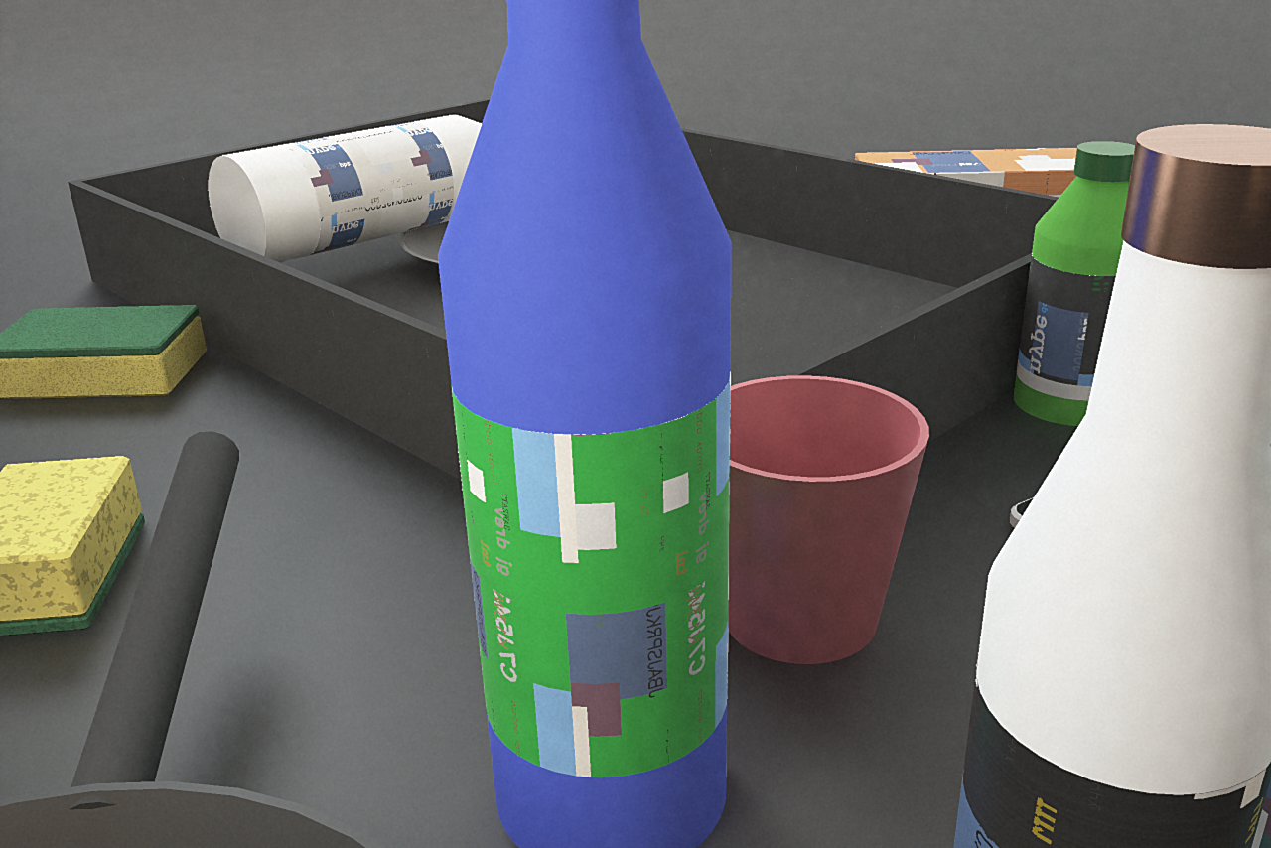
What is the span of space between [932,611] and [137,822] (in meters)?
0.298

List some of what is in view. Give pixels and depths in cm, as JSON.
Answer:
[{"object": "cup", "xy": [816, 526], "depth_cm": 40.2}]

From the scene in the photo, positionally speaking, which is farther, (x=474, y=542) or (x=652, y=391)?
(x=474, y=542)

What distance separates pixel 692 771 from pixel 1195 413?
0.196m

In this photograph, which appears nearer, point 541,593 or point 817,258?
point 541,593

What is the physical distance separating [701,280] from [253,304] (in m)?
0.467

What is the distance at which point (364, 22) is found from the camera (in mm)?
2177

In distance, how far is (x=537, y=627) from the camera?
0.315 metres

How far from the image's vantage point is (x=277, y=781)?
39.2 centimetres

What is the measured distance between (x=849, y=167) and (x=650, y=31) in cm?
124.5

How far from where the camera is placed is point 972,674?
1.417ft

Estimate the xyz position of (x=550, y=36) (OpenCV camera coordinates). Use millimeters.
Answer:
(-19, -88, 265)

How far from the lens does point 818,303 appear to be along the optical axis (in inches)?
30.55

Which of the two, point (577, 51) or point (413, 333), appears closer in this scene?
point (577, 51)

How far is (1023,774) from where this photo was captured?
236 mm

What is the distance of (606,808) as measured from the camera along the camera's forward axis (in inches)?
13.35

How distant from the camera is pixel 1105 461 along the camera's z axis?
0.214m

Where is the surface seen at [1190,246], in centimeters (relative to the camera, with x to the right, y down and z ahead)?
(9.1, -2.9, 19.2)
